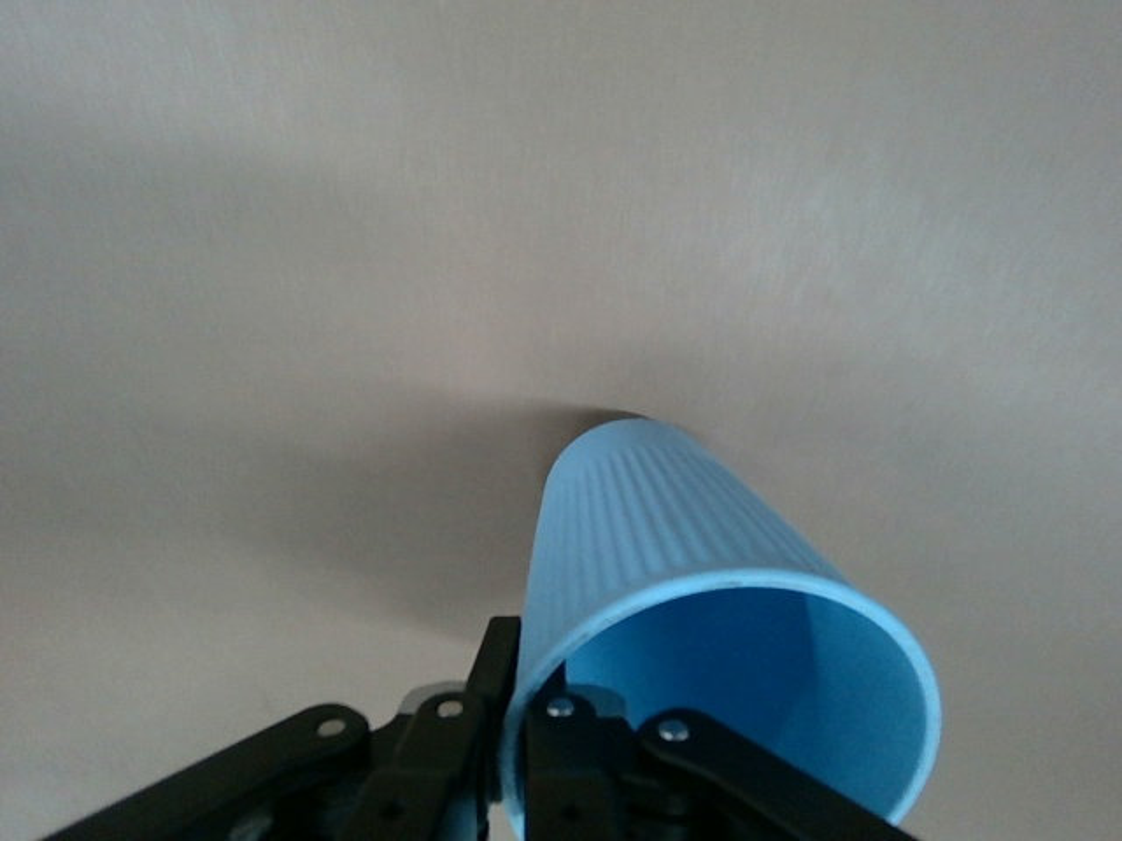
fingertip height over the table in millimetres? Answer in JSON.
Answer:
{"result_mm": 65}
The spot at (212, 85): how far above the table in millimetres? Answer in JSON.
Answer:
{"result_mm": 0}
